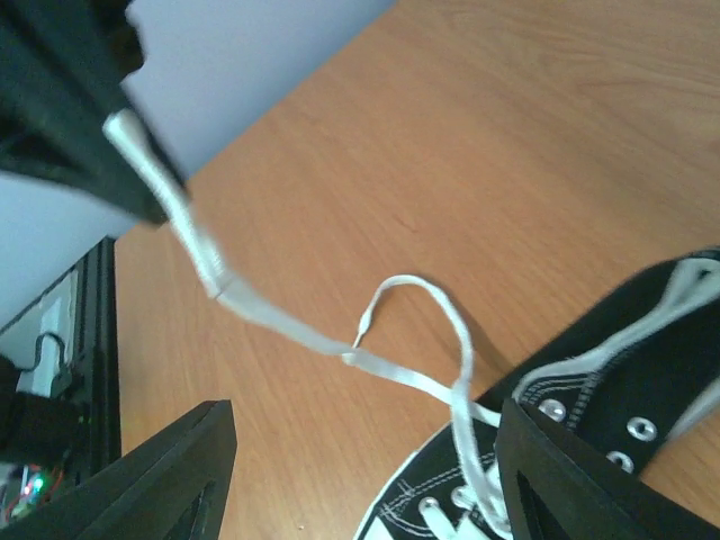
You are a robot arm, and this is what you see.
**Answer right or left: which side of the metal eyelet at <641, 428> is the gripper on in the image?**
left

**How should the metal eyelet at <641, 428> be displaced, using the camera's left/right, up/down and forward/back directions, so that it sits where the shoe at <628, 377> is?**
left 0.1 cm; up 1.9 cm; forward 0.8 cm

